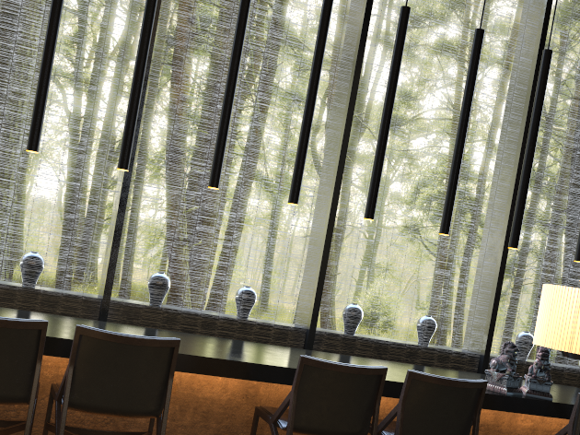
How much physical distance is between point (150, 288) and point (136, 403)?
2.06 m

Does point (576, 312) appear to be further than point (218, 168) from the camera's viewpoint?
No

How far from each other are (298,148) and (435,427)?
5.62ft

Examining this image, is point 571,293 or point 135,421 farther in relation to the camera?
point 135,421

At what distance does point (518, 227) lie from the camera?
5.10 metres

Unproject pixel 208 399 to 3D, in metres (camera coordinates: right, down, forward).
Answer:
(-0.45, 1.01, 4.46)

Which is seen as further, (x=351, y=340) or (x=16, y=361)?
(x=351, y=340)

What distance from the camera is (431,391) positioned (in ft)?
13.2

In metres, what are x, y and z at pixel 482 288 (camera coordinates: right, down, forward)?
(1.54, 0.57, 6.44)

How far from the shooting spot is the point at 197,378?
445 cm

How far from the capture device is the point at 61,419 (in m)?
3.45

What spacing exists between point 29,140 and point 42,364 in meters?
1.15

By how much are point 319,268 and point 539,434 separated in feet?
6.24

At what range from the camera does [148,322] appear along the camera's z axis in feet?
18.4

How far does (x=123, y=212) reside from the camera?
551 cm

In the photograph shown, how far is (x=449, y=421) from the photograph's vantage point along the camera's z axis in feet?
13.4

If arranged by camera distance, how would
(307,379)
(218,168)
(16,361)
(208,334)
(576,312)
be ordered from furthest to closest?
(208,334) → (218,168) → (307,379) → (16,361) → (576,312)

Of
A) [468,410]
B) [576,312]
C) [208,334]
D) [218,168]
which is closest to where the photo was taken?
[576,312]

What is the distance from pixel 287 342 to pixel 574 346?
139 inches

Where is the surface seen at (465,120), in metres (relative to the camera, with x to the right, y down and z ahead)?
(1.06, -0.59, 4.98)

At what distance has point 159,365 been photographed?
11.9 feet

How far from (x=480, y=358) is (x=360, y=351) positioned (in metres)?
1.04

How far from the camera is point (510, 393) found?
474cm
